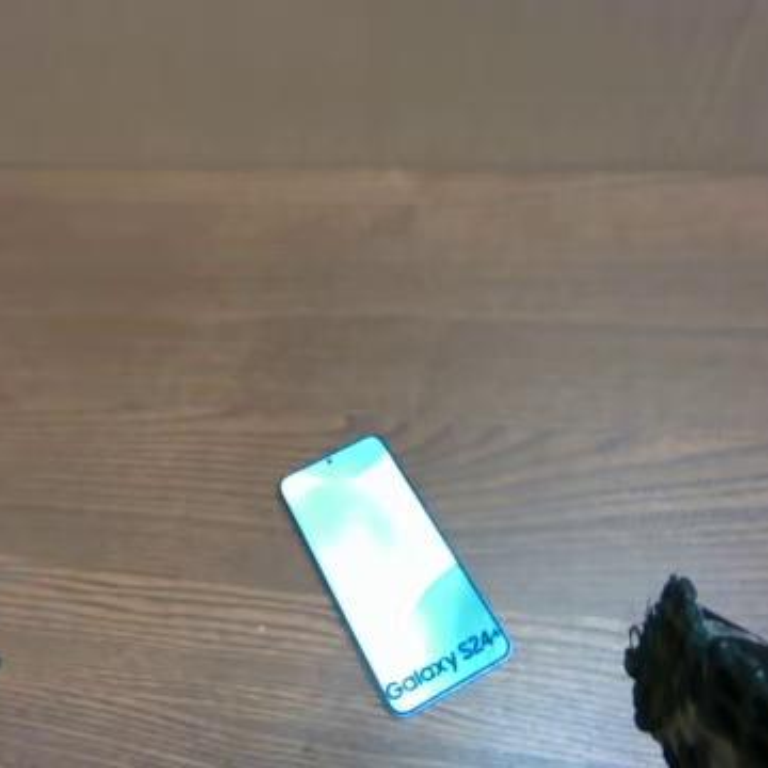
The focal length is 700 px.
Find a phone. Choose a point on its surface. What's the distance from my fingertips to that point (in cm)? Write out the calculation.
Where the fingertips would meet: pixel (317, 630), depth ~ 9.5 cm
Phone: pixel (434, 641), depth ~ 37.8 cm
Ahead = object depth - fingertip depth = 37.8 - 9.5 = 28.3 cm
Right of the fingertips ~ 6.1 cm
Down from the fingertips ~ 10.6 cm
Total distance = sqrt(ahead**2 + right**2 + down**2) = sqrt(28.3**2 + 6.1**2 + 10.6**2) = 30.8 cm
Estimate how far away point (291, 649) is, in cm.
39.3
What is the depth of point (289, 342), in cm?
51.1
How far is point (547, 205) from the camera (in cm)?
55.6
